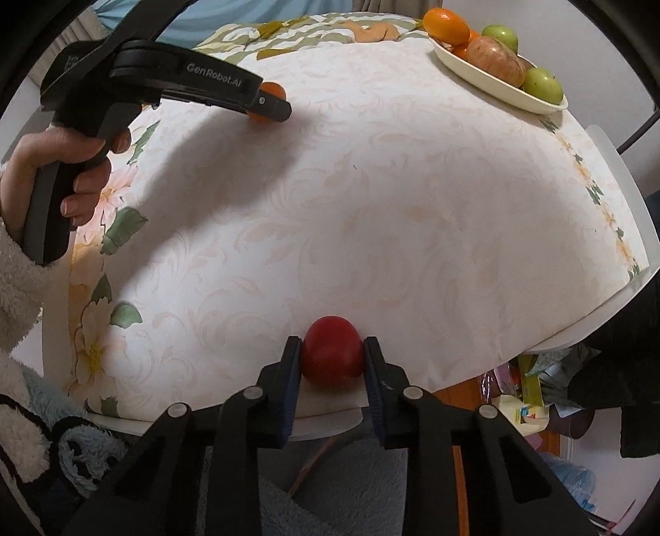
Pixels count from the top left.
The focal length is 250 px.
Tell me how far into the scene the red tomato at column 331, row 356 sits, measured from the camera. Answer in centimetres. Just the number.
10.4
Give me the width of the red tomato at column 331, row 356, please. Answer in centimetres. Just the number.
2.7
